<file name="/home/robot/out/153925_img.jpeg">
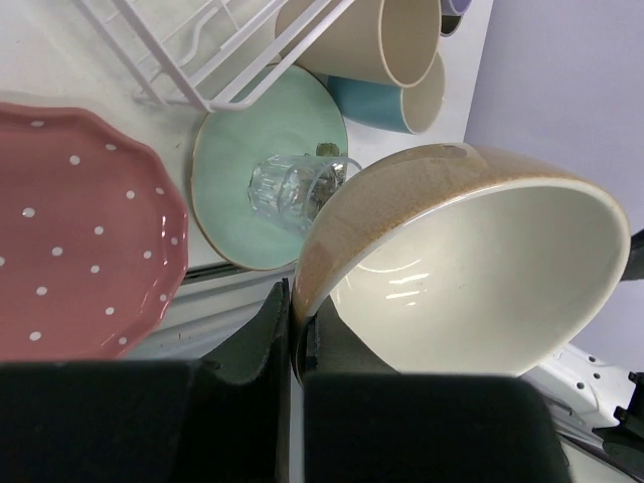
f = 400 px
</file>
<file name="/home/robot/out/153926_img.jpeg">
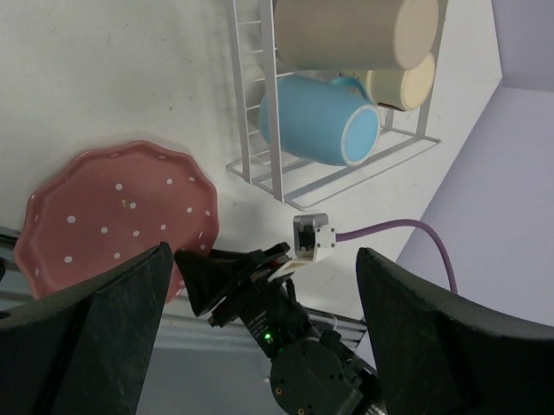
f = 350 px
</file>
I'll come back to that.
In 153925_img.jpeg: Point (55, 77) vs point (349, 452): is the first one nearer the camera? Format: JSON {"estimate": false}
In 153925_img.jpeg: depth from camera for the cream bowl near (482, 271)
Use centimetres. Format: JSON {"estimate_cm": 17.5}
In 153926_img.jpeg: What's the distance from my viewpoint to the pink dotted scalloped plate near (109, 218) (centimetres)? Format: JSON {"estimate_cm": 33.9}
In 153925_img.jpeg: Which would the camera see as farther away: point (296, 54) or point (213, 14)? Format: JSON {"estimate": "point (213, 14)"}
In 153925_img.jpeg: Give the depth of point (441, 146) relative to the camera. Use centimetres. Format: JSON {"estimate_cm": 12.2}
